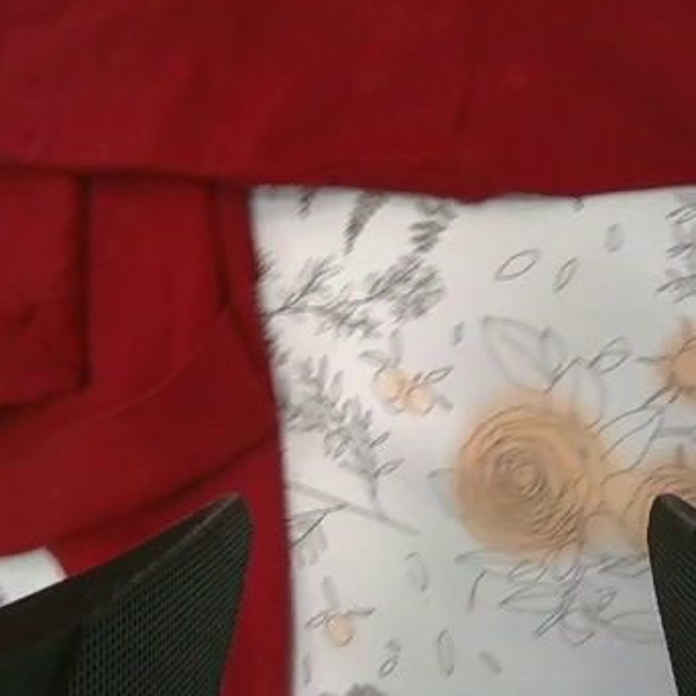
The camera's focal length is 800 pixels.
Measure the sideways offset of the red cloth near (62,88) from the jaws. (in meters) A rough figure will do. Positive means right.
-0.11

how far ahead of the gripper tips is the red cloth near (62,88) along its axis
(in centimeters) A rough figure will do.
13

